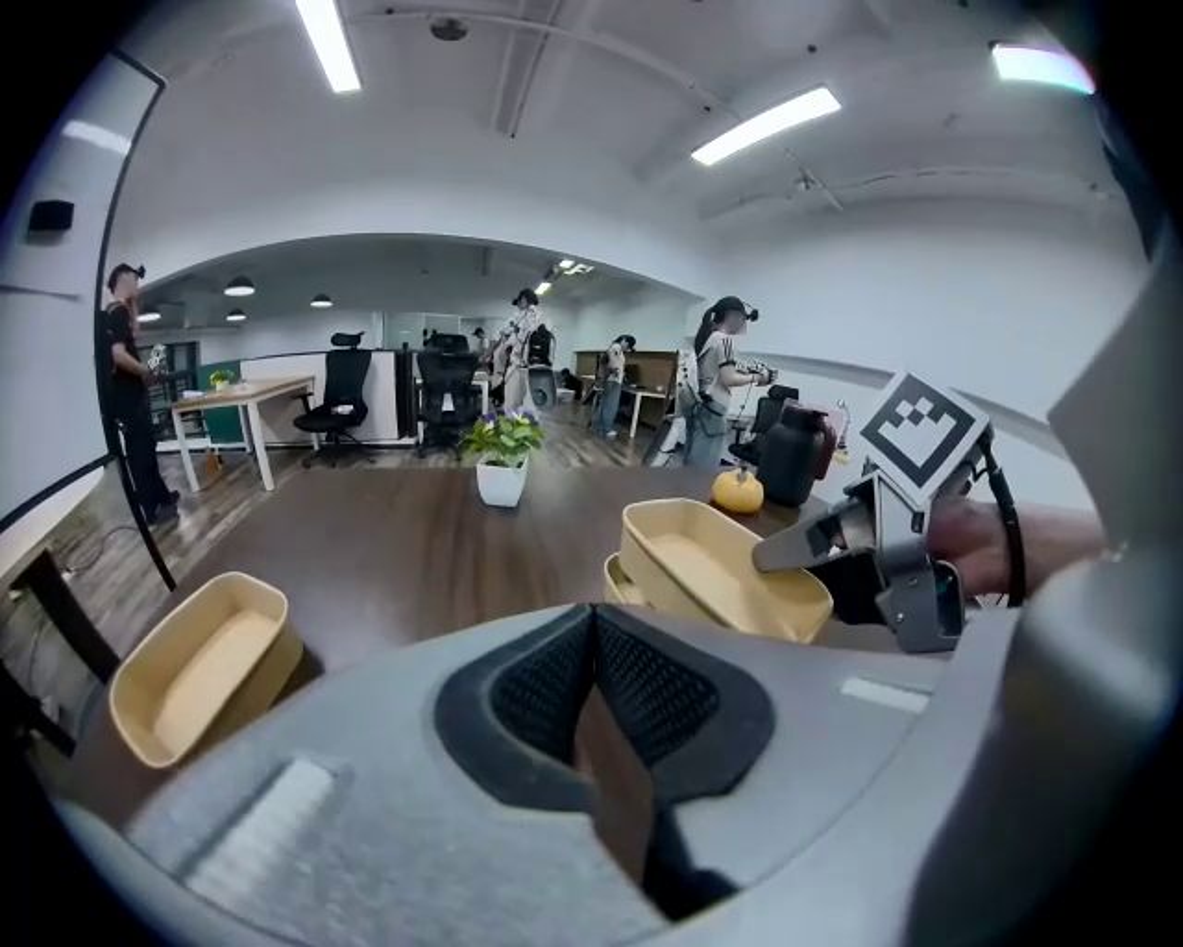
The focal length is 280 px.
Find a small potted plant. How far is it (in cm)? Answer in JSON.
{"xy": [503, 442], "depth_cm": 37.2}
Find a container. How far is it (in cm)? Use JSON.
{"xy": [688, 557], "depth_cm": 26.3}
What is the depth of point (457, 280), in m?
3.875
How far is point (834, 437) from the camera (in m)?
0.445
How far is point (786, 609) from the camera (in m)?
0.191
